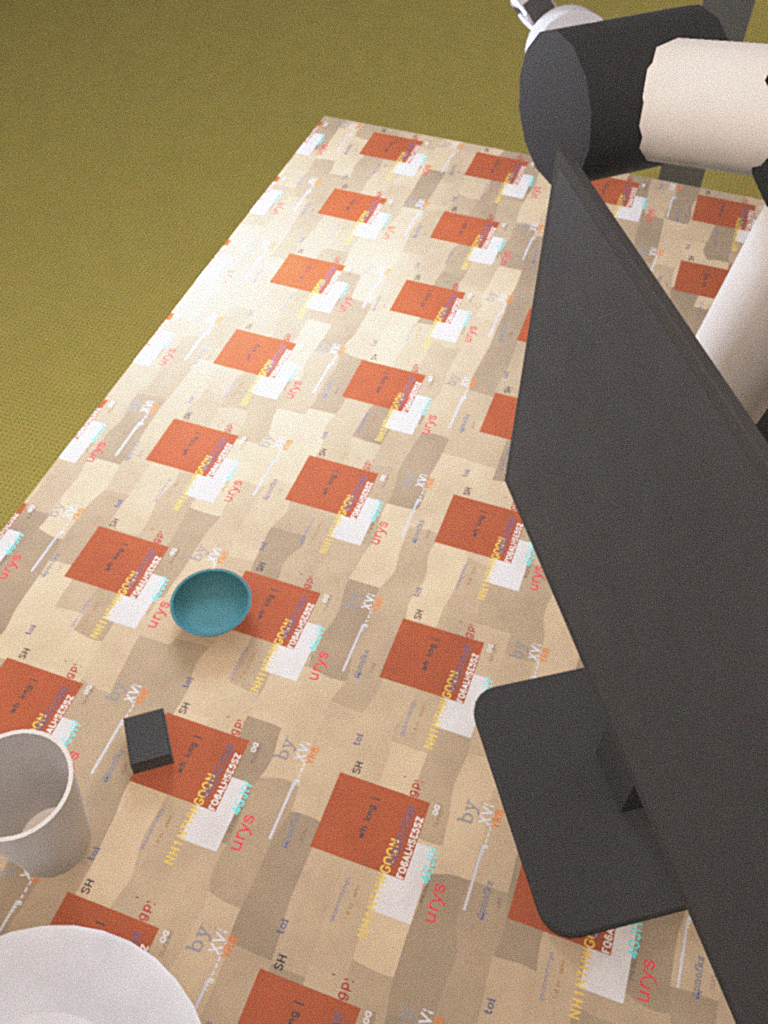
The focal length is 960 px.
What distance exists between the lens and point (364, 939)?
0.736 m

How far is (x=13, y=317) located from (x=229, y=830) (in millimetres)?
1835

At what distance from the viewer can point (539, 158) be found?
0.712 meters

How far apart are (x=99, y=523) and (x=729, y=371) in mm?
629

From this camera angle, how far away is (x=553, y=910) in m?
0.741

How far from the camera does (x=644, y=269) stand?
0.563 m

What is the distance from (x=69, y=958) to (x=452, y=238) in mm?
986

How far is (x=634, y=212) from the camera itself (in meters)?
1.355

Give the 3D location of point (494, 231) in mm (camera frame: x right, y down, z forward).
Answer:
(153, -389, 1324)

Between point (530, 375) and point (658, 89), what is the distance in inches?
9.20

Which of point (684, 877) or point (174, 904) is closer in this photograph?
point (684, 877)

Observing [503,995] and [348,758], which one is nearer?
[503,995]

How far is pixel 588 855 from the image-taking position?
2.520 ft

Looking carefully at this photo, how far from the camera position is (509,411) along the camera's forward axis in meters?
1.101

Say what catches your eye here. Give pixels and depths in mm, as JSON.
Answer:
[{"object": "bowl", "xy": [210, 602], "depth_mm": 927}, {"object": "block", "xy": [148, 741], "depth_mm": 820}]

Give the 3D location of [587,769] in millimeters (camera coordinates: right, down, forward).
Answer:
(173, 219, 814)

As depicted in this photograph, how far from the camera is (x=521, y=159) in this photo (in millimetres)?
1441

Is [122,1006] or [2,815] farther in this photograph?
[2,815]
